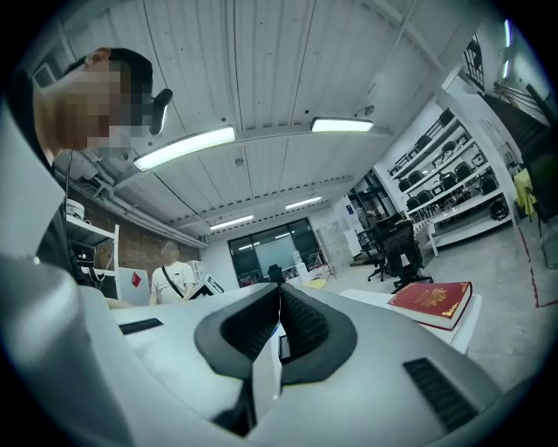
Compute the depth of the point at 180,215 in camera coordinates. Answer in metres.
2.97 m
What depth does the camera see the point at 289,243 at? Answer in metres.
4.55 m
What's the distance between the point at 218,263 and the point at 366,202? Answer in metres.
6.07 m
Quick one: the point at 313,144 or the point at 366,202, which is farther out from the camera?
the point at 366,202
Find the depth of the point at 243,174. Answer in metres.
2.53 m
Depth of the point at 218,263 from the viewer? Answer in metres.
4.19 m
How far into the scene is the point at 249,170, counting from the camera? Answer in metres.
2.49 m
